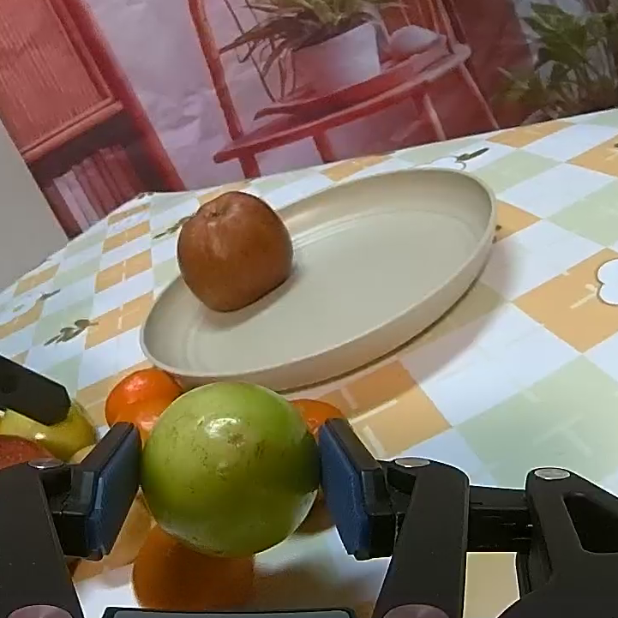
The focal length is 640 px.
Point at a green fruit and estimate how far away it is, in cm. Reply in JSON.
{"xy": [227, 468], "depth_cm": 12.6}
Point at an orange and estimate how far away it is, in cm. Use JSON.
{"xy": [147, 387], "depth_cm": 27.2}
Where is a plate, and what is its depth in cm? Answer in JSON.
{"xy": [385, 251], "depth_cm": 34.4}
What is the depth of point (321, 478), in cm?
13.6
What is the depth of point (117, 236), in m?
0.671
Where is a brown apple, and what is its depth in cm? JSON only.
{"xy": [237, 243], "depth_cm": 34.5}
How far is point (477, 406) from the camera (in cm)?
21.1
